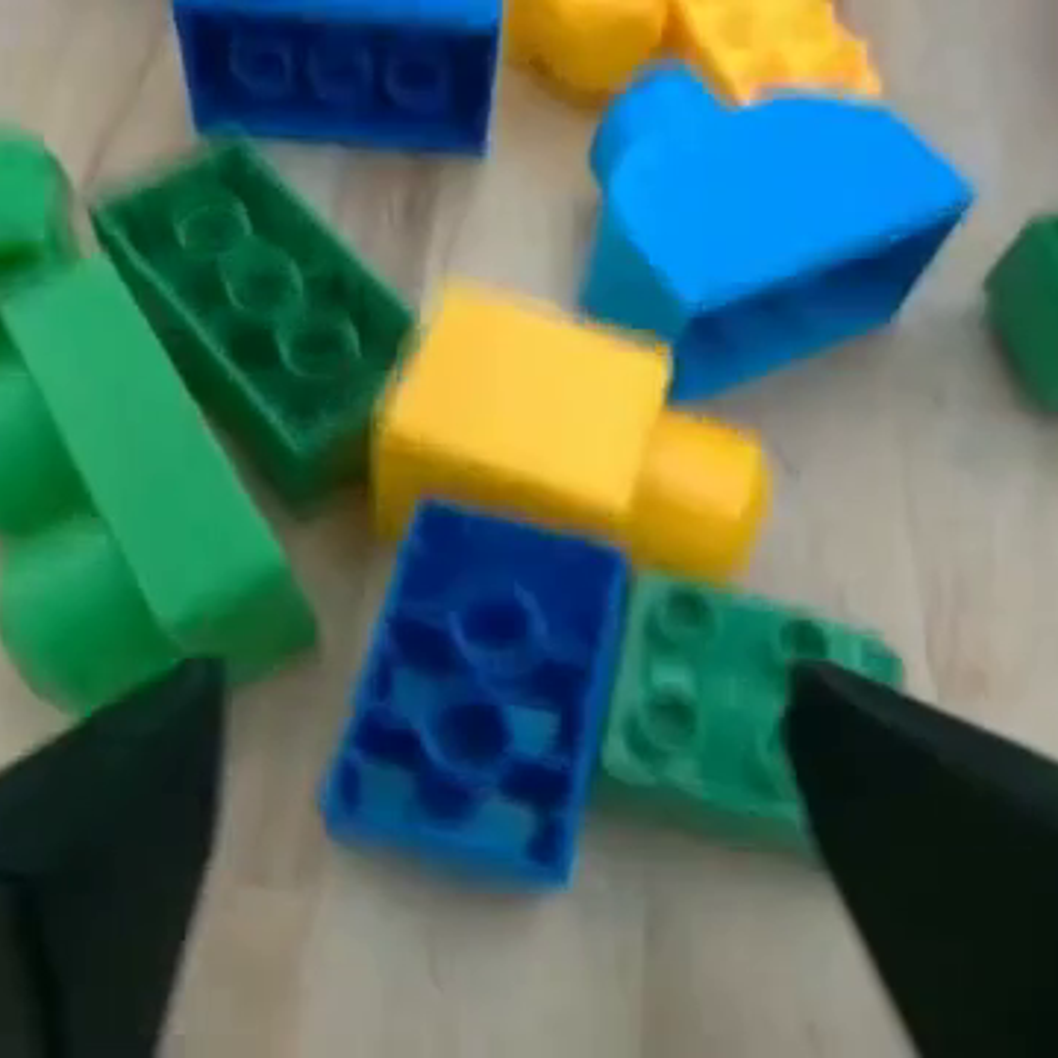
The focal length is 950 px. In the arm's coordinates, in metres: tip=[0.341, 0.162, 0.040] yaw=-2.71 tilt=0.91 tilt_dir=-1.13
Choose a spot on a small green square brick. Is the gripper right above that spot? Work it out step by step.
Small green square brick: at (692, 765)
Spot straight below the gripper: (508, 735)
Error right in the picture ≈ 0.025 m
Error up in the picture ≈ -0.001 m
Picture right, in the arm's axes = (cos(yaw), sin(yaw)) = (cos(-2.71), sin(-2.71)) = (-0.908, -0.418)
Picture up, in the arm's axes = (-sin(yaw), cos(yaw)) = (0.418, -0.908)
Move = error right * picture right + error up * picture up = 0.025 * (-0.908, -0.418) + (-0.001) * (0.418, -0.908) = (-0.023, -0.010) m
Goal = tip + move = (0.341, 0.162) + (-0.023, -0.010) = (0.318, 0.152) m
Length of the move = sqrt((-0.023)^2 + (-0.010)^2) = 0.025 m
Lined up (within 0.02 m)? 0.025 >= 0.02, so no
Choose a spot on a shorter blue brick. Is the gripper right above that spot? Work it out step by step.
Shorter blue brick: at (333, 72)
Spot straight below the gripper: (508, 735)
Error right in the picture ≈ -0.029 m
Error up in the picture ≈ 0.137 m
Picture right, in the arm's axes = (cos(yaw), sin(yaw)) = (cos(-2.71), sin(-2.71)) = (-0.908, -0.418)
Picture up, in the arm's axes = (-sin(yaw), cos(yaw)) = (0.418, -0.908)
Move = error right * picture right + error up * picture up = -0.029 * (-0.908, -0.418) + 0.137 * (0.418, -0.908) = (0.084, -0.112) m
Goal = tip + move = (0.341, 0.162) + (0.084, -0.112) = (0.425, 0.050) m
Length of the move = sqrt(0.084^2 + (-0.112)^2) = 0.140 m
Lined up (within 0.02 m)? 0.140 >= 0.02, so no
